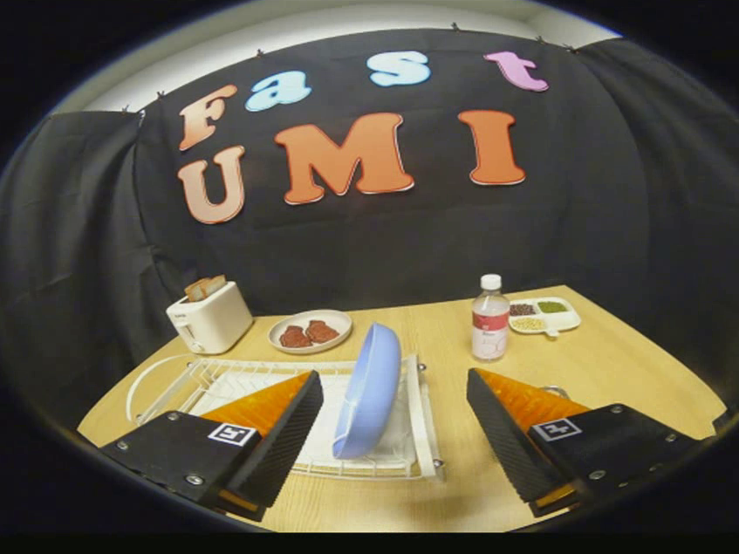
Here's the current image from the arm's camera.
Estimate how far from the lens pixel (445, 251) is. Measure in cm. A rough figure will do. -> 68 cm
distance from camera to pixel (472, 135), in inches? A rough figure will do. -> 23 in
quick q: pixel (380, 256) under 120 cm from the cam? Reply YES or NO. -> YES
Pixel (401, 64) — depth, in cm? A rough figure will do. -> 53 cm
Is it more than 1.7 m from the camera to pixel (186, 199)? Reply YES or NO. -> NO
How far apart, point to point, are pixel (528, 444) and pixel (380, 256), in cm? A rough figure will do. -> 66 cm
